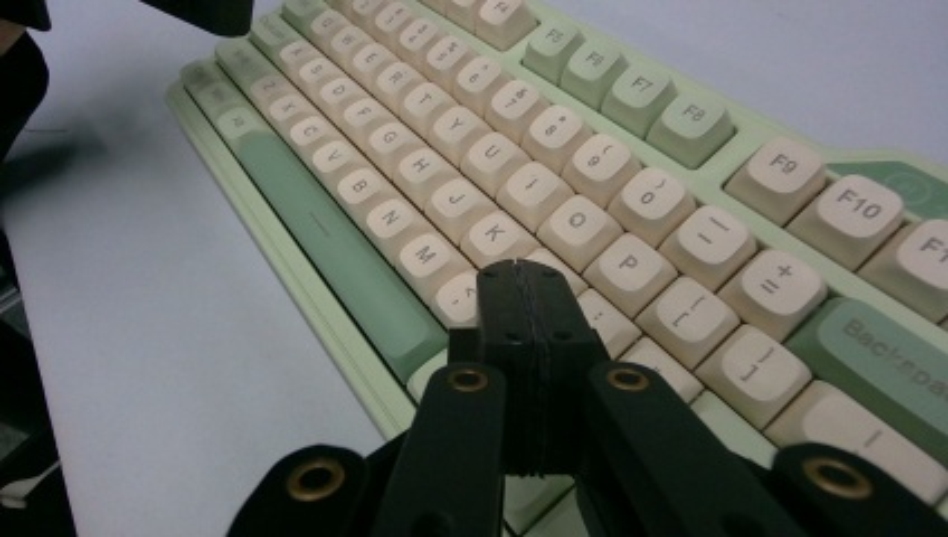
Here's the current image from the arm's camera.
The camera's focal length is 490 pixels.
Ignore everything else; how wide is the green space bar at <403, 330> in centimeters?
1.7 centimetres
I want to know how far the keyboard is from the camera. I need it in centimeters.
16.8 centimetres
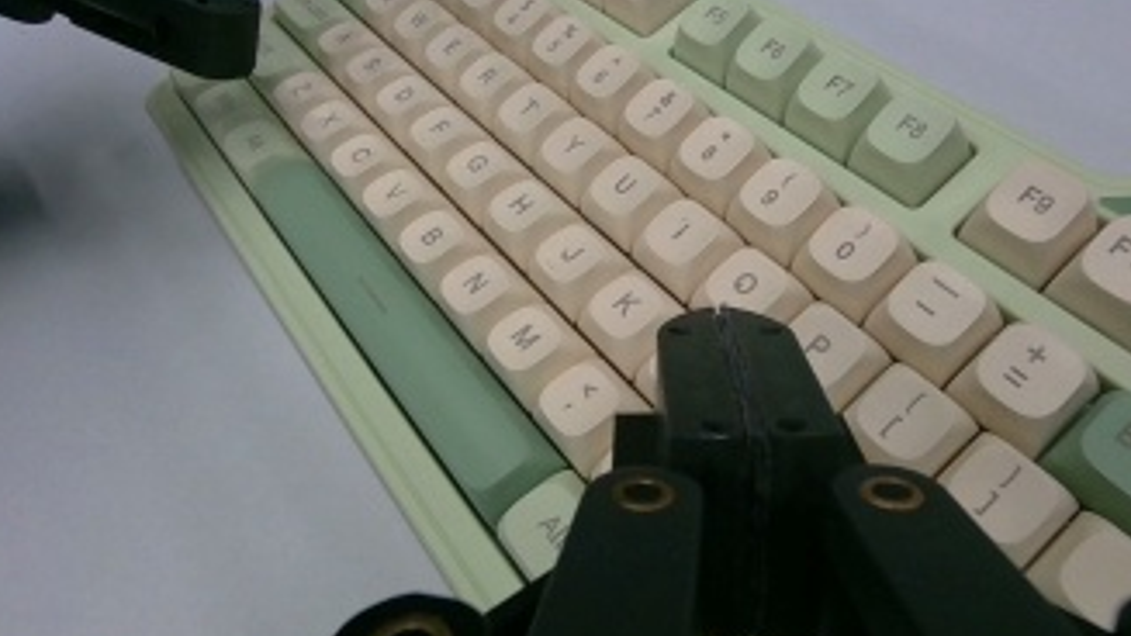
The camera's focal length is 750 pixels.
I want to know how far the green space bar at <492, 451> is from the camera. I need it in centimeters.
13.9 centimetres
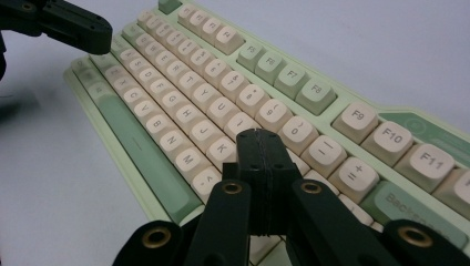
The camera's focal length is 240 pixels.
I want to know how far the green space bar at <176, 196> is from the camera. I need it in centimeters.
13.4 centimetres
